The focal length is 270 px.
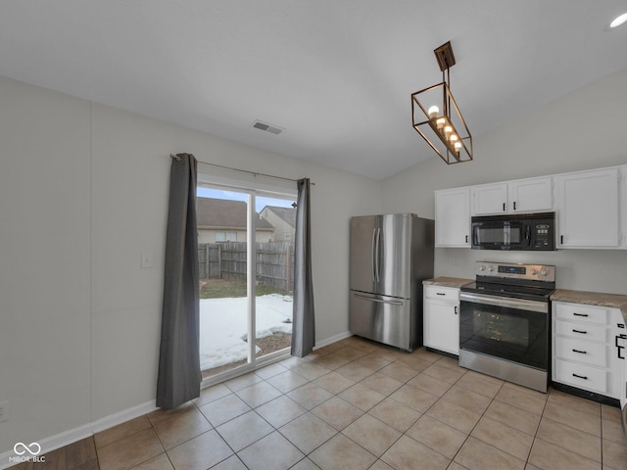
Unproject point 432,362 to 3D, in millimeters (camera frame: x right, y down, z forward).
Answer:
(1457, 1565, 3275)

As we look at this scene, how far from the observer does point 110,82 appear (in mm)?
1946

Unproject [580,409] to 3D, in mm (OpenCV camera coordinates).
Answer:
(2327, 1524, 2332)

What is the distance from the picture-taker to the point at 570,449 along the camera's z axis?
188 cm

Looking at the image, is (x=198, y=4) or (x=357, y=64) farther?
(x=357, y=64)

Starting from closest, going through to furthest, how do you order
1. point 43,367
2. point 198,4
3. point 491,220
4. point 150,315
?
point 198,4, point 43,367, point 150,315, point 491,220

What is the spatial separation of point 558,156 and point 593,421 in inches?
105

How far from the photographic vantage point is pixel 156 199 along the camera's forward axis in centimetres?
239

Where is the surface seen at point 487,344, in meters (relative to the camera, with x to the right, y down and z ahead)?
(1.93, 1.21, 2.96)

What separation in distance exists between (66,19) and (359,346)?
13.7 ft

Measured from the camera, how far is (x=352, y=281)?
4133mm

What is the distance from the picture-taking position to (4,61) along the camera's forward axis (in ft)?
5.48

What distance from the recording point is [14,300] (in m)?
1.79

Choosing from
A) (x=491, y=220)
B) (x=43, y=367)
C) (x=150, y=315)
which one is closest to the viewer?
(x=43, y=367)

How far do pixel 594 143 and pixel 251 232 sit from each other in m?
3.88

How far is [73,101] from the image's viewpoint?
2016mm

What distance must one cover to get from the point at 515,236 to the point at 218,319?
345cm

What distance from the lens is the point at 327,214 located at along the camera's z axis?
388 cm

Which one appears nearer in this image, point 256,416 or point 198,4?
point 198,4

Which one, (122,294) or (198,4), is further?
(122,294)

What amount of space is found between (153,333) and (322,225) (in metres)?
2.34

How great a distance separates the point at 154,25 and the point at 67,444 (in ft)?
9.52

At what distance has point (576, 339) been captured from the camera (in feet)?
8.27
